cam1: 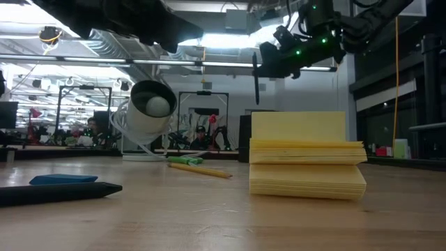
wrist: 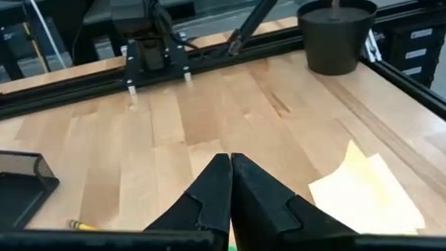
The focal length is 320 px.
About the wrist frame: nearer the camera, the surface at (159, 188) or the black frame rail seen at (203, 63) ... surface at (159, 188)
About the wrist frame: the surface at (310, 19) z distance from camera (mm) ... 505
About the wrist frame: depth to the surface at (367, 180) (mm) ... 299
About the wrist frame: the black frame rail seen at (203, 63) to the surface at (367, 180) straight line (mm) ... 384
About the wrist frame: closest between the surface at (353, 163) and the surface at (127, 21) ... surface at (353, 163)
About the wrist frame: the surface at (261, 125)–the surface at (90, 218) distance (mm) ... 253
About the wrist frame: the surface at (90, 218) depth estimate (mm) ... 361
